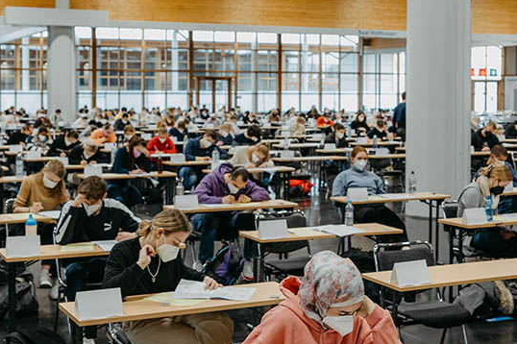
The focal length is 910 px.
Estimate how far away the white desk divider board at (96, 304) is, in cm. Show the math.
Edge pixels: (75, 306), (122, 302)
Actual span ≈ 25.2 cm
Span in the image = √((122 − 75)² + (306 − 302)²) = 47 px
Depth = focal length × actual span / span in the image = 910 × 25.2 / 47 = 487.9 cm
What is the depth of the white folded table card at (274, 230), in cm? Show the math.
Edge pixels: (257, 230), (288, 229)
Actual span ≈ 26.0 cm
Span in the image = √((288 − 257)² + (230 − 229)²) = 31 px
Depth = focal length × actual span / span in the image = 910 × 26.0 / 31 = 763.2 cm
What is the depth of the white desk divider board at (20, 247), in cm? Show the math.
Edge pixels: (5, 247), (40, 245)
Actual span ≈ 25.3 cm
Span in the image = √((40 − 5)² + (247 − 245)²) = 35 px
Depth = focal length × actual span / span in the image = 910 × 25.3 / 35 = 657.8 cm
